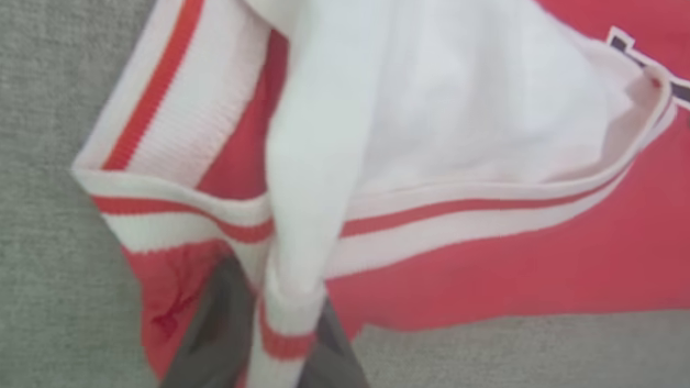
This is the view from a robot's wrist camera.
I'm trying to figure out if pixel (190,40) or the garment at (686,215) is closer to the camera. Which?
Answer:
pixel (190,40)
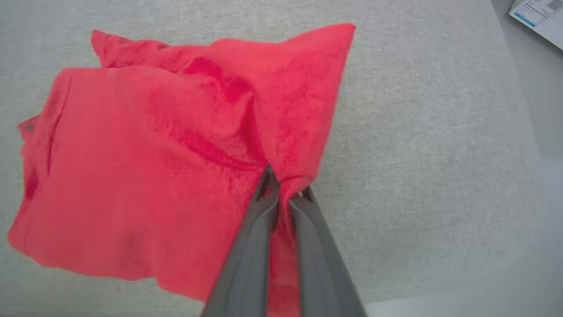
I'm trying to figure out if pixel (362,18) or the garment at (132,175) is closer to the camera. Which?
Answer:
garment at (132,175)
